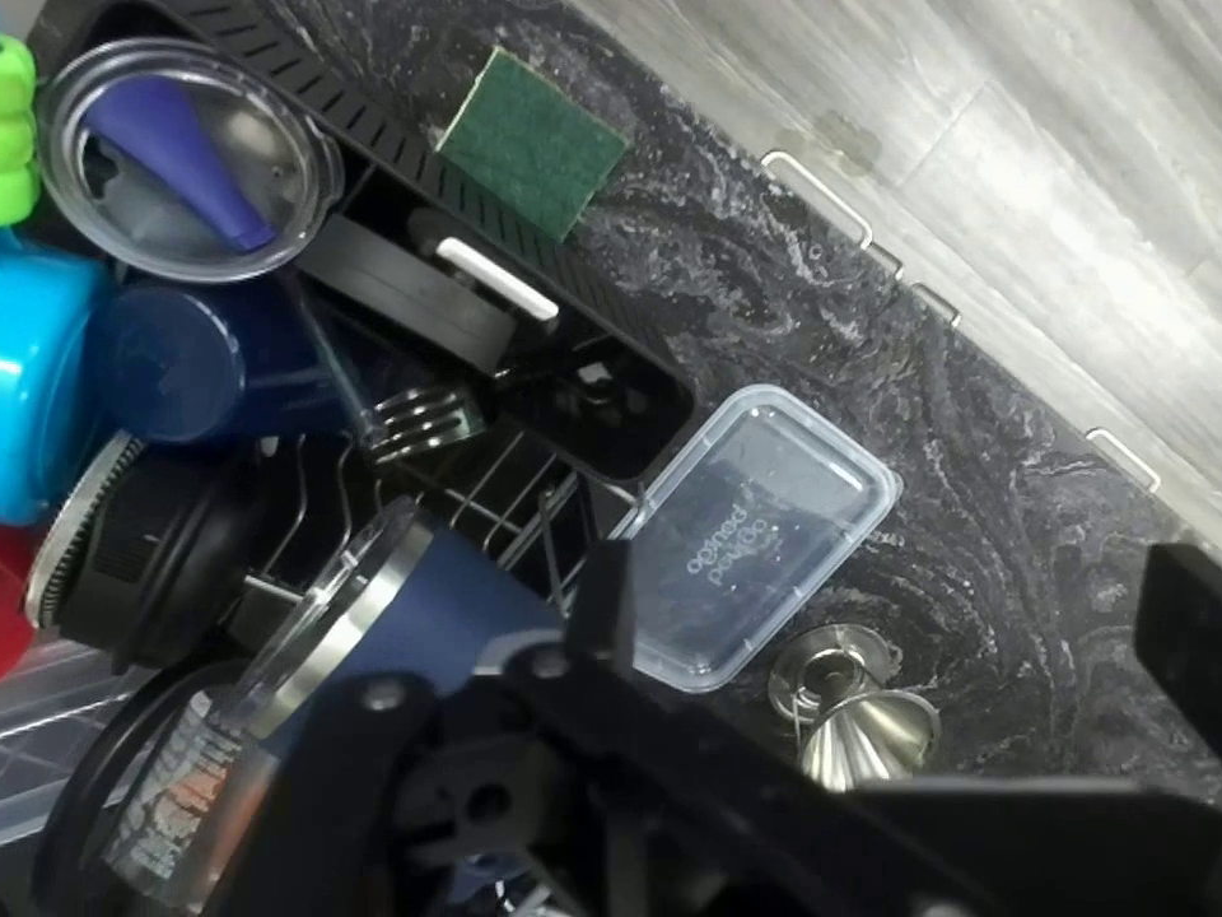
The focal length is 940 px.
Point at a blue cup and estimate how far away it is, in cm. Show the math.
Location: (206, 371)
Edge pixels: (206, 285), (220, 440)
Apparent size = sqrt((220 - 206)**2 + (440 - 285)**2) = 156 px
True size ~ 5.6 cm
Distance = focal length * true size / apparent size = 940 * 5.6 / 156 = 33.7 cm
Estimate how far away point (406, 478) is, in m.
0.499
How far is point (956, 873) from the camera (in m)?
0.074
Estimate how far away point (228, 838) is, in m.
0.425
